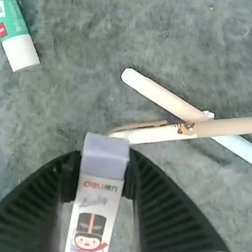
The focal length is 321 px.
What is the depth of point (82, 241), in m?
0.131
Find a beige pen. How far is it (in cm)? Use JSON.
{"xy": [242, 126], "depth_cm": 21.8}
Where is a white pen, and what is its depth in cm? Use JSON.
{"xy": [163, 96], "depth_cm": 22.1}
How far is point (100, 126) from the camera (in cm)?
23.7
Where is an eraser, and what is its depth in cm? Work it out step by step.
Position in the image: (96, 208)
Edge pixels: (72, 205), (116, 213)
Size in pixels = sqrt((116 - 72)**2 + (213 - 205)**2) = 45 px
True size ~ 1.7 cm
Distance from the camera = focal length * true size / size in pixels = 321 * 1.7 / 45 = 12.1 cm
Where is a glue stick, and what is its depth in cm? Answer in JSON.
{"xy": [3, 8], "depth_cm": 21.4}
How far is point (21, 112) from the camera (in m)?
0.242
